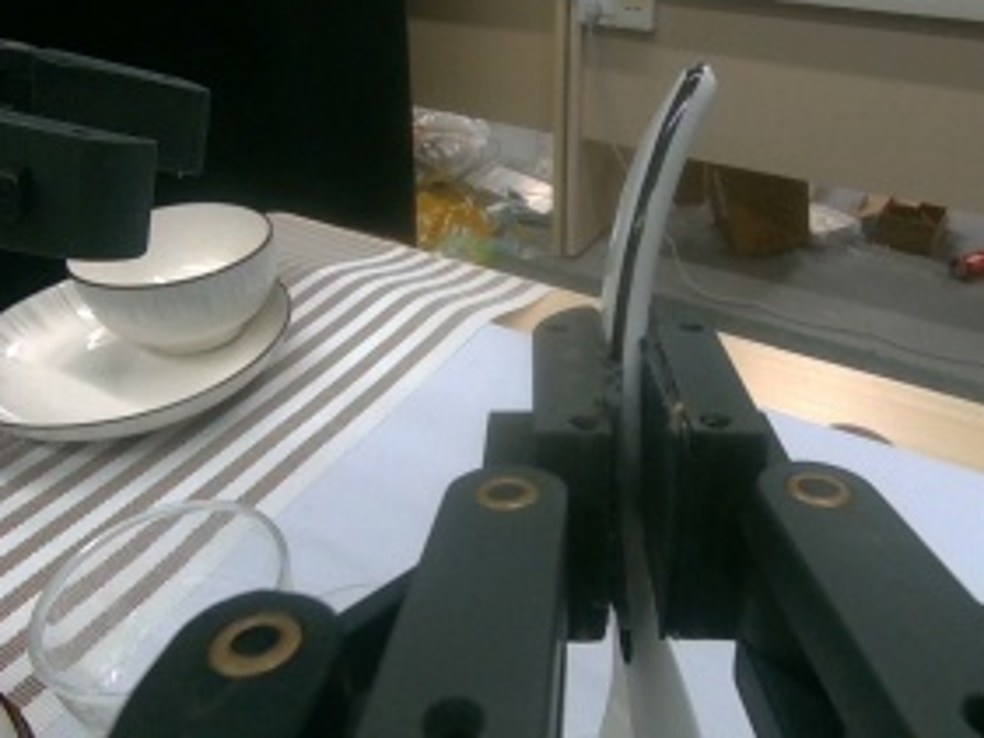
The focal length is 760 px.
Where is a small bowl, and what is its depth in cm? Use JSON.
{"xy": [176, 295], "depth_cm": 41.3}
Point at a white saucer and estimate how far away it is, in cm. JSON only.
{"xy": [54, 379], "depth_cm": 44.8}
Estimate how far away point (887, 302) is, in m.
1.856
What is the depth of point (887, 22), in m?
1.399
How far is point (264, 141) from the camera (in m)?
1.230
